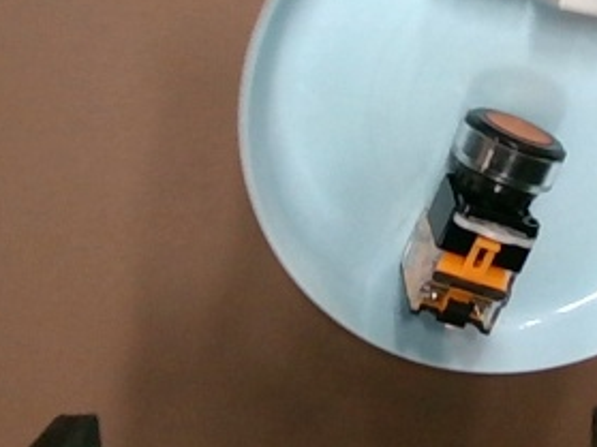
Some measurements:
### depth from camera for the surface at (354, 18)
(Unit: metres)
0.260 meters

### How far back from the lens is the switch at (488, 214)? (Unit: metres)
0.257 meters

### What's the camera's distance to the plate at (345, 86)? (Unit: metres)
0.270 meters

